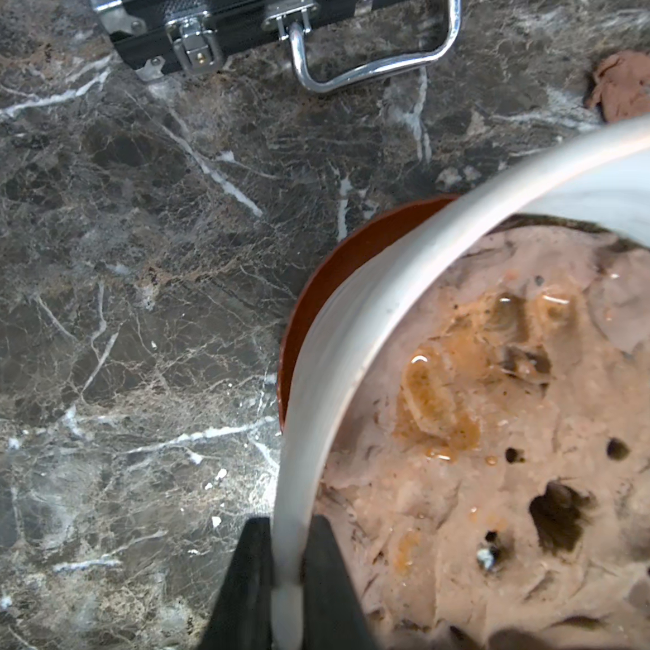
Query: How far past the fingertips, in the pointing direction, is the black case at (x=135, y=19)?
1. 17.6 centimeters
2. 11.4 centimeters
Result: 1
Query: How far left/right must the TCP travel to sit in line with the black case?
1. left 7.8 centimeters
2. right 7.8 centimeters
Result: 1
